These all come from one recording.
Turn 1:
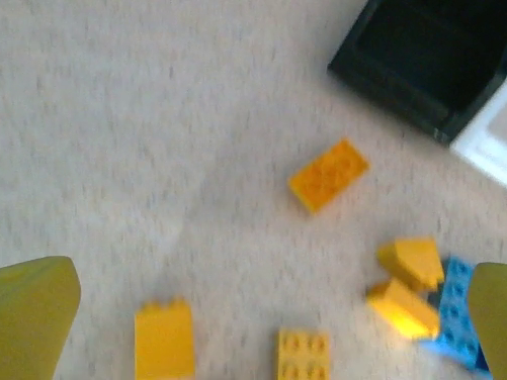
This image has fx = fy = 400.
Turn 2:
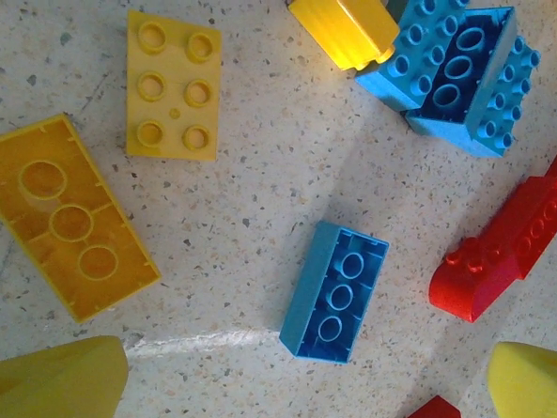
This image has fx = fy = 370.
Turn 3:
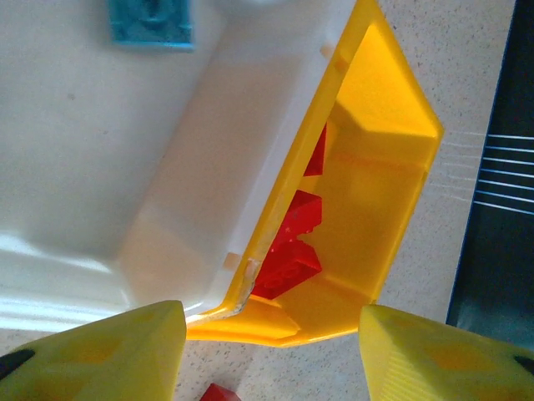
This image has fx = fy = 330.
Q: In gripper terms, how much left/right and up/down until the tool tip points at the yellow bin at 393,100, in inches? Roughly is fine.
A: Right 3 in, then up 1 in.
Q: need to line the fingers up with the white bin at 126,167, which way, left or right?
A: Left.
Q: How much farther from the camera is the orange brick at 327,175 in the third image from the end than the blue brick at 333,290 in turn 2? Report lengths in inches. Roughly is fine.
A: 5 in.
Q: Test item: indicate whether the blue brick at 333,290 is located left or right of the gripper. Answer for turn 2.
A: Right.
